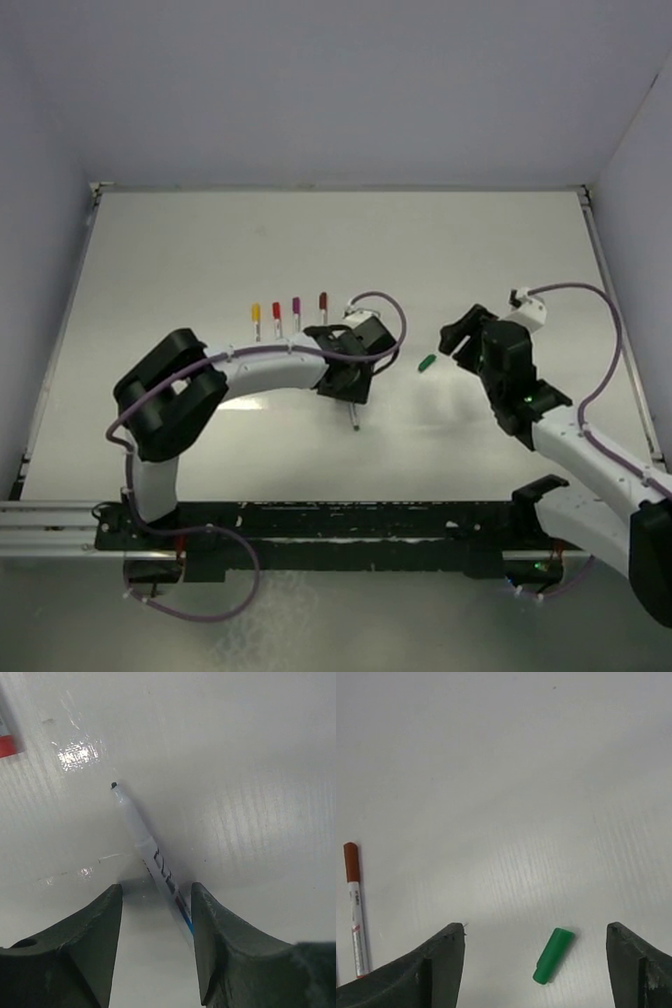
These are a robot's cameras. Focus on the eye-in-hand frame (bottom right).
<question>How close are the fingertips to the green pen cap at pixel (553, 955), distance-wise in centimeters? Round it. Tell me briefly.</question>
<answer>Something like 10 centimeters.</answer>
